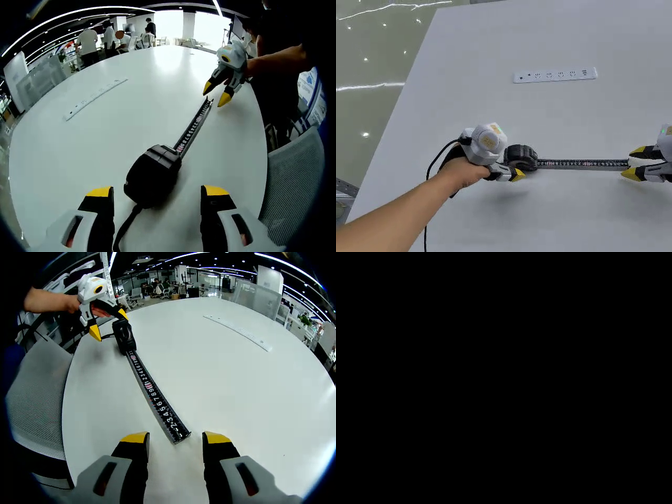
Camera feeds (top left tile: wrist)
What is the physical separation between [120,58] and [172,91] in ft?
2.107

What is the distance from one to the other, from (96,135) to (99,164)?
75mm

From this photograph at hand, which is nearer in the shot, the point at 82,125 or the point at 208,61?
the point at 82,125

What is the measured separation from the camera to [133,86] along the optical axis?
35.7cm

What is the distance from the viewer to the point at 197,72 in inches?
18.91

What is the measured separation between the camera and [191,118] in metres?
0.263

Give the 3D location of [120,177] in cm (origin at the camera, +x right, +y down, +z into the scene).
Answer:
(-7.2, 7.7, 17.3)

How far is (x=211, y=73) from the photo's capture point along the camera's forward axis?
19.46 inches

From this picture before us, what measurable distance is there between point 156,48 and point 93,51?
6.478 ft

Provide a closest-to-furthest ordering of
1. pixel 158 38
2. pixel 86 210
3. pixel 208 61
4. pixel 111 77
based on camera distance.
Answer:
pixel 86 210 → pixel 111 77 → pixel 208 61 → pixel 158 38

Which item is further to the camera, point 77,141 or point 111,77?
point 111,77

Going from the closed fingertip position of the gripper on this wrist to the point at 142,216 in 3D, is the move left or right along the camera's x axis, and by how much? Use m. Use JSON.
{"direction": "left", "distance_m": 0.034}

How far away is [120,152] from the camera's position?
0.203 metres

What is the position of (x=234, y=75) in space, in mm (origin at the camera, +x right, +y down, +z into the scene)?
(211, -166, 239)

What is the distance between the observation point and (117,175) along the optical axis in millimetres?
175

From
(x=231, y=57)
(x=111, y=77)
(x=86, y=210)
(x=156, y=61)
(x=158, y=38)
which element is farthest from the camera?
(x=158, y=38)

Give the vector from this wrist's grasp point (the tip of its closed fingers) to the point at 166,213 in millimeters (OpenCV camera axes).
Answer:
(3, 66, 24)

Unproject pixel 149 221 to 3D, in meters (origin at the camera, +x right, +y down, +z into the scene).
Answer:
(-0.018, 0.136, 0.130)

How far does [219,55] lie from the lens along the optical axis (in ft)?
0.742

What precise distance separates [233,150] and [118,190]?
0.245 meters

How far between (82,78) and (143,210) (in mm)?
670

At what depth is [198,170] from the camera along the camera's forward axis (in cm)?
18.5

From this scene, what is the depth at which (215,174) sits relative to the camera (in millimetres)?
179

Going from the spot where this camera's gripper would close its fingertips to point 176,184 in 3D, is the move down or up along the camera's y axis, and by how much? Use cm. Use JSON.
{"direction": "down", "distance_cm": 2.6}

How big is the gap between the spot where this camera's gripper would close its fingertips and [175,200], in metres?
0.064

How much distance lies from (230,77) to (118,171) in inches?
15.61
